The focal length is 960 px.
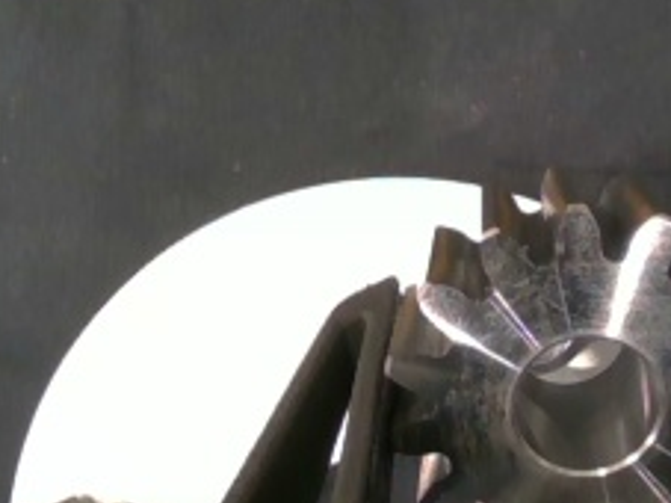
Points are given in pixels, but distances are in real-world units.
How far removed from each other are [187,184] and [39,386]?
0.044 metres

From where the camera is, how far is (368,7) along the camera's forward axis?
16.0cm

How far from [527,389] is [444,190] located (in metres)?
0.059

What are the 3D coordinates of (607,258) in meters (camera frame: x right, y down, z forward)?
(0.029, 0.001, 0.099)

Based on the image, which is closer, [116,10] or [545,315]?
[545,315]

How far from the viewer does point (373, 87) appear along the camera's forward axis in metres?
0.159

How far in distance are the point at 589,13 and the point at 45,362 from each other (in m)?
0.109

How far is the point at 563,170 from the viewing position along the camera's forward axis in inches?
5.95

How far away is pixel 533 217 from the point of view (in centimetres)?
10.5

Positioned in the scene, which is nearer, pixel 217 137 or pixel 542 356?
pixel 542 356

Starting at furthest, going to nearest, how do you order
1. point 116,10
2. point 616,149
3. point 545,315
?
point 116,10 → point 616,149 → point 545,315

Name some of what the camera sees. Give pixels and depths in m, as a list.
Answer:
- round white base disc (196, 321): 0.163 m
- larger gear (595, 392): 0.097 m

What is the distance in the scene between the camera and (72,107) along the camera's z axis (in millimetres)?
173

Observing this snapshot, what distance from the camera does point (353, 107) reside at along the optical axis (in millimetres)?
160

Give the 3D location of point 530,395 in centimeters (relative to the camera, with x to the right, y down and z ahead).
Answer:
(2.1, 1.5, 9.9)

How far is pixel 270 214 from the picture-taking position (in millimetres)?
159

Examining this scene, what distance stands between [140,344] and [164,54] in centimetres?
4.8

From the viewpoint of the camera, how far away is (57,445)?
169mm
